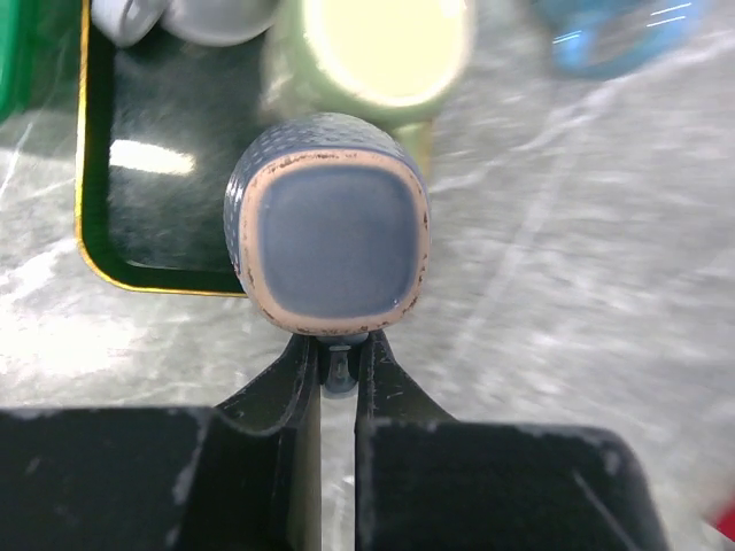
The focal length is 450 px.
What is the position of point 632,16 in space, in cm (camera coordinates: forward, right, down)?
(24.3, 14.5, -14.3)

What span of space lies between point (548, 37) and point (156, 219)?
28.5 cm

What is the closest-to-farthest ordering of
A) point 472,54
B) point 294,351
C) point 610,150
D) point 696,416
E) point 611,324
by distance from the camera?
point 294,351, point 472,54, point 610,150, point 611,324, point 696,416

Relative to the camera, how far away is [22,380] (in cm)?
24.6

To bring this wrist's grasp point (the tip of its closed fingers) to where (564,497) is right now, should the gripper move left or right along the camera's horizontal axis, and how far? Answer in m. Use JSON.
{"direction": "right", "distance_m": 0.019}

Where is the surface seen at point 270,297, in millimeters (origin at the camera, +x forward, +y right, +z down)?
(100, -21, 4)

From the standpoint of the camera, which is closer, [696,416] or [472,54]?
[472,54]

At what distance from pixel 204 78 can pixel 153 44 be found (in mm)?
30

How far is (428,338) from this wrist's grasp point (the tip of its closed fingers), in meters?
0.178

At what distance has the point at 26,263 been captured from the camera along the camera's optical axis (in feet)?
0.781

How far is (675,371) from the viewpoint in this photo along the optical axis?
40.0 centimetres

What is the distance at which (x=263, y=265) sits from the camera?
0.098m

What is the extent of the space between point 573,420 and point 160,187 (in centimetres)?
35.6

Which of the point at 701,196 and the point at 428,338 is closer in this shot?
the point at 428,338

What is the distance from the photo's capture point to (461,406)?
0.336m

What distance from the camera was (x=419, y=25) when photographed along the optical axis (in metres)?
0.189

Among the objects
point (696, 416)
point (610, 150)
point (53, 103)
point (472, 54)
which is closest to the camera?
point (53, 103)

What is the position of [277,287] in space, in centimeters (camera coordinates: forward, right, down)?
(9.9, -2.0, 0.2)

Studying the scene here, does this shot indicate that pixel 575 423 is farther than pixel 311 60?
Yes

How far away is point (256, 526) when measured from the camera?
1.85 inches

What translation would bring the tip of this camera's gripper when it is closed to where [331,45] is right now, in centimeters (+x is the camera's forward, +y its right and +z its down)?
(2.9, -0.8, -11.1)

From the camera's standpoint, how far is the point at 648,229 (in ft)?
1.194

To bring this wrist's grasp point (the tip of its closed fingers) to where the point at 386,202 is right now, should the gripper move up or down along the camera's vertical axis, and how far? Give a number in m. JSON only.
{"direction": "up", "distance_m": 0.034}

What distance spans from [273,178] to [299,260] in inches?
0.71

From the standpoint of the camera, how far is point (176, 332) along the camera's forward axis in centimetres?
26.7

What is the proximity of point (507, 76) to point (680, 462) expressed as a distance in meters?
0.389
